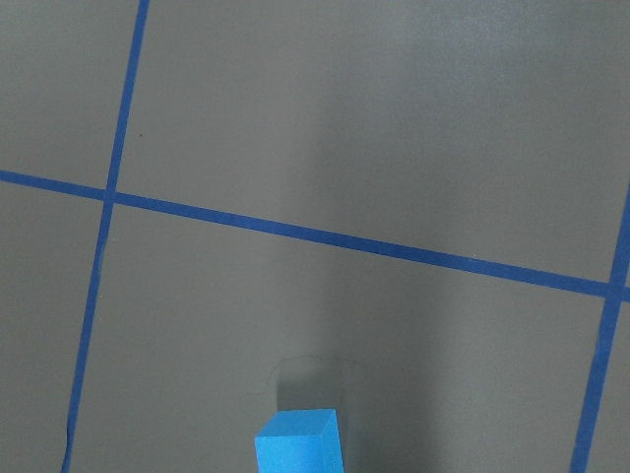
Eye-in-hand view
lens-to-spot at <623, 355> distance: 30.7 cm
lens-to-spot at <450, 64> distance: 33.3 cm
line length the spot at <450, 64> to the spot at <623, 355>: 23.6 cm
